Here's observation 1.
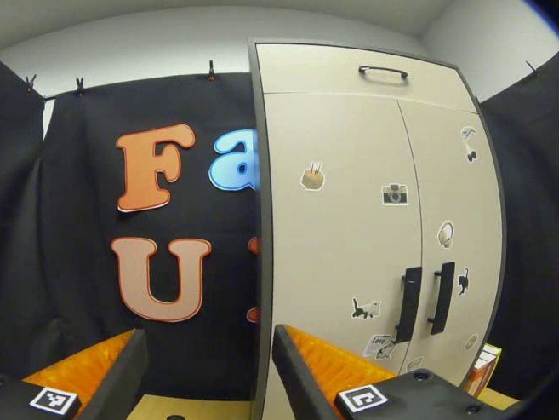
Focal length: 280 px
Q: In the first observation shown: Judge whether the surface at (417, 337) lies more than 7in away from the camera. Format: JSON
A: {"estimate": true}
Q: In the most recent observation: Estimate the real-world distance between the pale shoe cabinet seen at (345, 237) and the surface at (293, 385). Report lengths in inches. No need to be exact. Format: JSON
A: {"estimate_in": 14}
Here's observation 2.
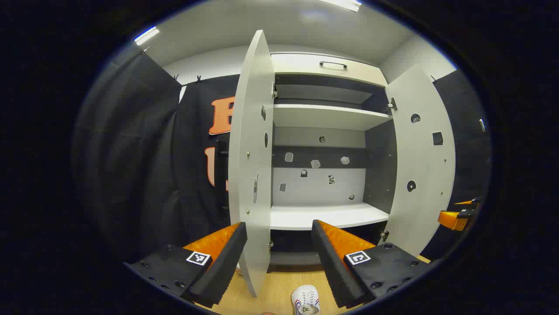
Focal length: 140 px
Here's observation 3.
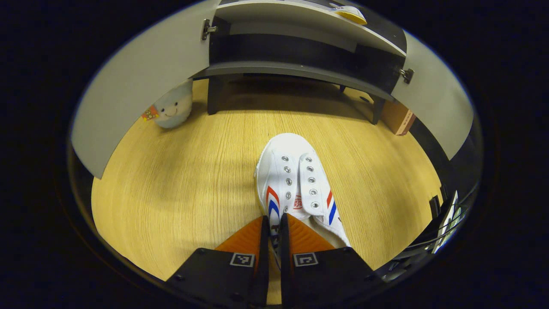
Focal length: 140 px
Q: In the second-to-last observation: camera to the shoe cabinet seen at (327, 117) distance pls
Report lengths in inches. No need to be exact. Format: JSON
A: {"estimate_in": 21}
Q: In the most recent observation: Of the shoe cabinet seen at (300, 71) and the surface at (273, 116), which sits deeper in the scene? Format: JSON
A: {"estimate": "surface at (273, 116)"}
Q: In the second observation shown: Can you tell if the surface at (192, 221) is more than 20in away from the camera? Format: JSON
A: {"estimate": true}
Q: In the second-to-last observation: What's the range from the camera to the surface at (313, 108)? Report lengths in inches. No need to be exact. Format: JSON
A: {"estimate_in": 18}
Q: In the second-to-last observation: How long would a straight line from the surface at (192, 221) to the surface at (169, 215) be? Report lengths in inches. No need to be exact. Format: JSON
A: {"estimate_in": 8}
